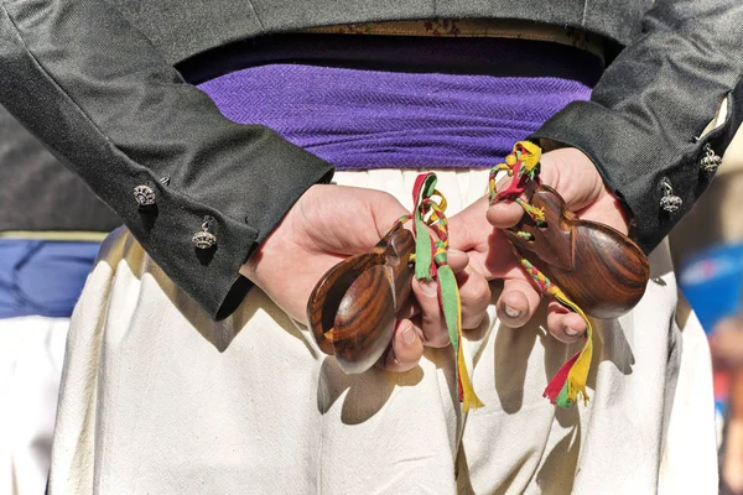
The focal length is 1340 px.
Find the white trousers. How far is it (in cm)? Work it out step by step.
Location: (373, 418)
Edge pixels: (66, 389), (710, 408)
Apparent span = sqrt((710 - 66)**2 + (408 - 389)**2) = 644 px
Actual span ~ 39.2 cm
Depth = focal length * actual span / apparent span = 1340 * 39.2 / 644 = 81.6 cm
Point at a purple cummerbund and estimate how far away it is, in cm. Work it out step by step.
Location: (396, 113)
Edge pixels: (199, 87), (586, 98)
Apparent span = sqrt((586 - 199)**2 + (98 - 87)**2) = 387 px
Actual span ~ 24.6 cm
Depth = focal length * actual span / apparent span = 1340 * 24.6 / 387 = 85.2 cm
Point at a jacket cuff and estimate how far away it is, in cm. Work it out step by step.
Location: (223, 228)
Edge pixels: (154, 258), (332, 173)
Apparent span = sqrt((332 - 154)**2 + (258 - 173)**2) = 197 px
Actual span ~ 11.8 cm
Depth = focal length * actual span / apparent span = 1340 * 11.8 / 197 = 80.3 cm
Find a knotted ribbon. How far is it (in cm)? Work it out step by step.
Location: (520, 181)
Edge pixels: (513, 149), (585, 401)
Apparent span = sqrt((585 - 513)**2 + (401 - 149)**2) = 262 px
Actual span ~ 15.2 cm
Depth = focal length * actual span / apparent span = 1340 * 15.2 / 262 = 77.7 cm
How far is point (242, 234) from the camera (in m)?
0.788
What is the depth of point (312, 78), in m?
0.855
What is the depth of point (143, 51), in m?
0.830
